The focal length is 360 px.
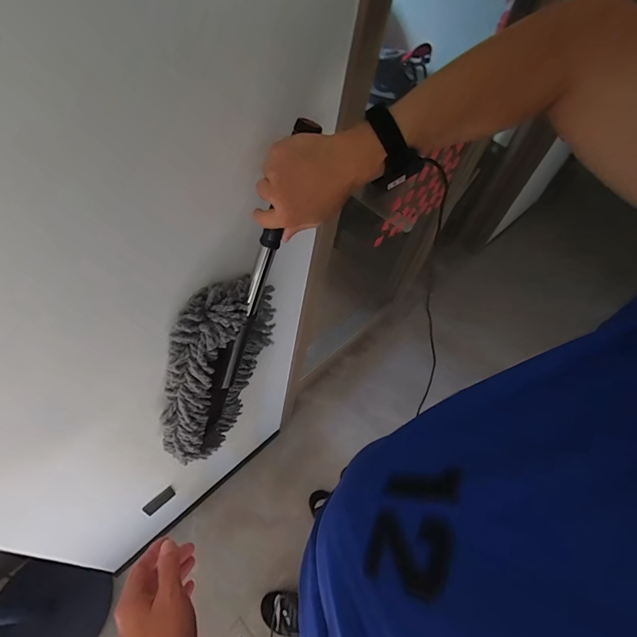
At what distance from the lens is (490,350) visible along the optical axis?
2210mm

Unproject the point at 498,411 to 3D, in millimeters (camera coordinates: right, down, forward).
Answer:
(139, 72, 280)

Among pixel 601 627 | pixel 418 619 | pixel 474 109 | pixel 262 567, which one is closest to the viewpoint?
pixel 601 627

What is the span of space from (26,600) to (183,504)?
1.467 ft

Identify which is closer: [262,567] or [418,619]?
[418,619]

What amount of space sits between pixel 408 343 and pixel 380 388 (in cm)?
26.3

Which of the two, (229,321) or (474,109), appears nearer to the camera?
(474,109)

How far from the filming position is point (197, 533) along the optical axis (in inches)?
51.66

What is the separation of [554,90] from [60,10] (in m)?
0.574

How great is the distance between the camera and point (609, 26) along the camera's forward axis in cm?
30.4

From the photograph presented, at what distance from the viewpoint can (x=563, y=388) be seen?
24.1 cm

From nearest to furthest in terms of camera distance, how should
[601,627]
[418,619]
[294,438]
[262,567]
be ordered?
[601,627] → [418,619] → [262,567] → [294,438]

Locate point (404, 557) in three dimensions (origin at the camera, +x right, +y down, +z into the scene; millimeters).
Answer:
(66, 182, 278)

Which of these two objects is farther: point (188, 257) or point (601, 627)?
point (188, 257)

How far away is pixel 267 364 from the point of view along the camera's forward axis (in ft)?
4.726

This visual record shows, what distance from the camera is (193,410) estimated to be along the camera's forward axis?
2.212 feet

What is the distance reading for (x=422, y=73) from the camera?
2.275m

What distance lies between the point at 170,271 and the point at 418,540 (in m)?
0.613

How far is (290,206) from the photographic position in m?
0.432

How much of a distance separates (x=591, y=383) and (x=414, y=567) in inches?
6.98

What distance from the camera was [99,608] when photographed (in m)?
1.146

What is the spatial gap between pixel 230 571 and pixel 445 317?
169.3cm

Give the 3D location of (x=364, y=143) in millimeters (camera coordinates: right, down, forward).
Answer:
(49, -190, 394)
